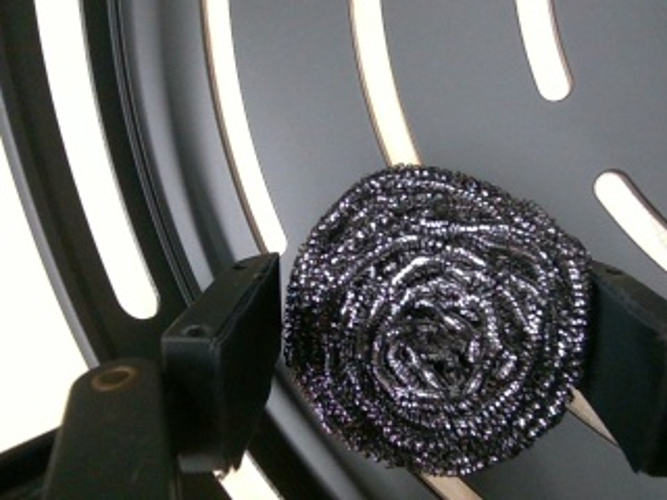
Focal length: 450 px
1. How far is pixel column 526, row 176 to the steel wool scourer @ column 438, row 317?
That's roughly 5.8 centimetres.
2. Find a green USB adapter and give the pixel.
There isn't a green USB adapter in this view.
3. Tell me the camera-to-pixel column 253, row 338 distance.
Its depth is about 7.6 centimetres.
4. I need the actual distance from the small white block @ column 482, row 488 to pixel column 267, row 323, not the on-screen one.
I can't find the small white block in this picture.
